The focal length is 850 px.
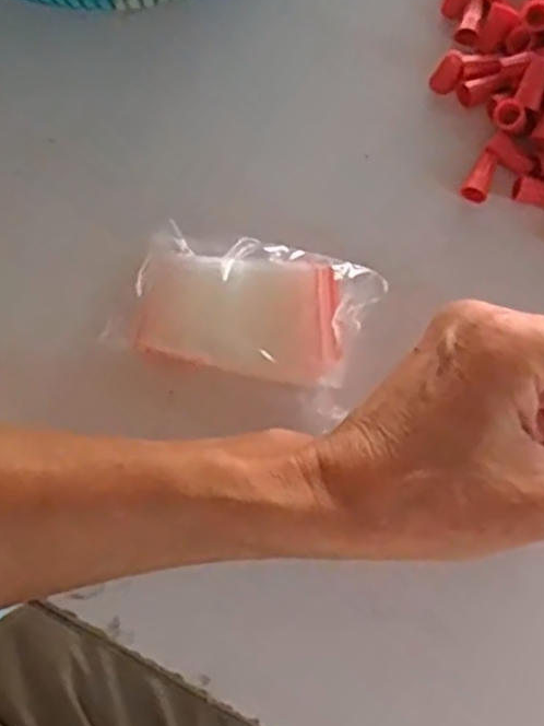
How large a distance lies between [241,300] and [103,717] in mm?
247

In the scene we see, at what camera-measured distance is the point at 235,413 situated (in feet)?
1.155

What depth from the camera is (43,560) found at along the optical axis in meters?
0.292

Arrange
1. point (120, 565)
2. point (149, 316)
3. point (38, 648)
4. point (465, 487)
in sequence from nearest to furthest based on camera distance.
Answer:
point (465, 487) → point (120, 565) → point (149, 316) → point (38, 648)

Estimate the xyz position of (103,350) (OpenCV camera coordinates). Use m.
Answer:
(-0.070, -0.005, 0.350)

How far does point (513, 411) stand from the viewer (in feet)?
0.904

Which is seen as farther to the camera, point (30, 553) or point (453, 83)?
point (453, 83)

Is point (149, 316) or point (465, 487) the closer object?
point (465, 487)

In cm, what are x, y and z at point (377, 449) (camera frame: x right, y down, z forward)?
(3.5, 2.8, 28.4)

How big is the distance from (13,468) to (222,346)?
0.328 feet

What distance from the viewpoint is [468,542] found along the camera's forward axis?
27.8 centimetres

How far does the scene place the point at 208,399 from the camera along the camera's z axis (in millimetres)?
351

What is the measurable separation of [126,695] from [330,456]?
240 mm

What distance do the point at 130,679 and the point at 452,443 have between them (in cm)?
26.5

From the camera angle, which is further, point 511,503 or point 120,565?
point 120,565

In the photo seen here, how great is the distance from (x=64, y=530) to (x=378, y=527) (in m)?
0.104

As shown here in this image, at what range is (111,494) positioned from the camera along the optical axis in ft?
0.926

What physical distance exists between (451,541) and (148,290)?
15.8 cm

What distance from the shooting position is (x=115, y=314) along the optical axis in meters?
0.351

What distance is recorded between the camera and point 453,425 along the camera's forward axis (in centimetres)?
27.5

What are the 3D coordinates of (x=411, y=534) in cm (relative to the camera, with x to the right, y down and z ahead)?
(4.5, 5.5, 27.9)

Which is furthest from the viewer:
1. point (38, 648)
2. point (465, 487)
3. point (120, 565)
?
point (38, 648)

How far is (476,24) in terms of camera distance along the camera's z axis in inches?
14.93
